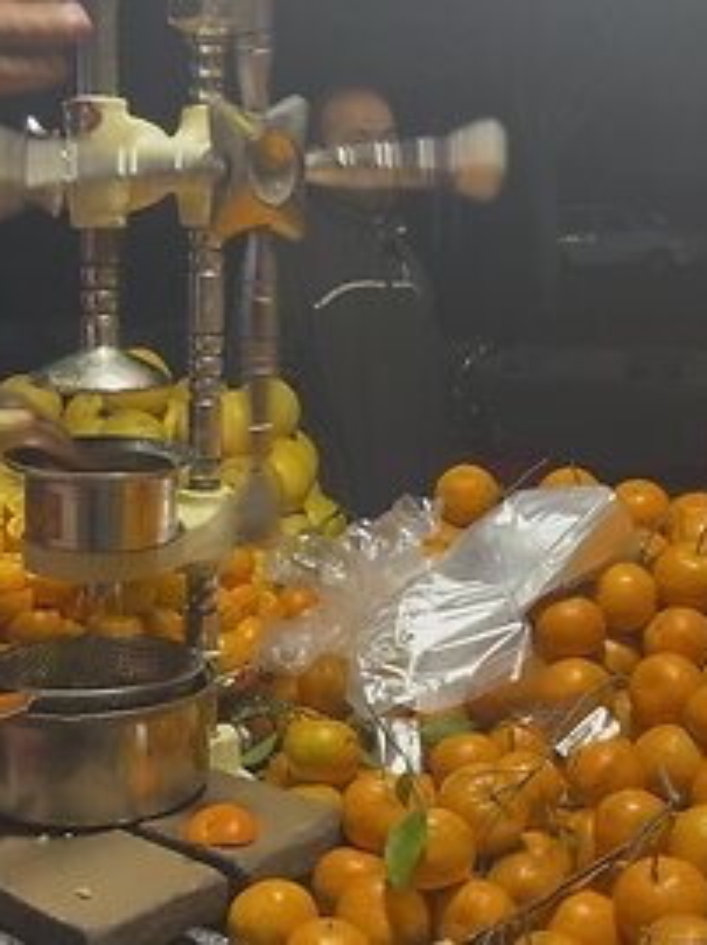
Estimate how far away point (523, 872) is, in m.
1.101
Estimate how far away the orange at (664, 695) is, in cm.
122.0
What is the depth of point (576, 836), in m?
1.133
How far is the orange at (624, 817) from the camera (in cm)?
110.4
